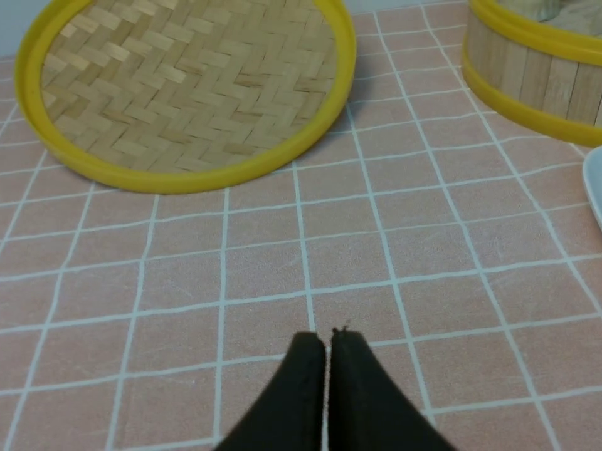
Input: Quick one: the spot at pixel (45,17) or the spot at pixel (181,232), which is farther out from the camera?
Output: Probably the spot at pixel (45,17).
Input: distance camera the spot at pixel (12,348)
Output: That's 28.9 centimeters.
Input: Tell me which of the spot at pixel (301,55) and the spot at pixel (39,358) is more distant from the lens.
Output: The spot at pixel (301,55) sits farther back.
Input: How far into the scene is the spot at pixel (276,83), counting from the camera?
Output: That's 41.6 centimeters.
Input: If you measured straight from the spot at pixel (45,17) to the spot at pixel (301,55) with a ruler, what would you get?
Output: Straight line: 19.1 centimeters.
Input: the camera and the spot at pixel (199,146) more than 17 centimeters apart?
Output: yes
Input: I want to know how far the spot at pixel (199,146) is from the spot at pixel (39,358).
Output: Straight line: 17.0 centimeters.
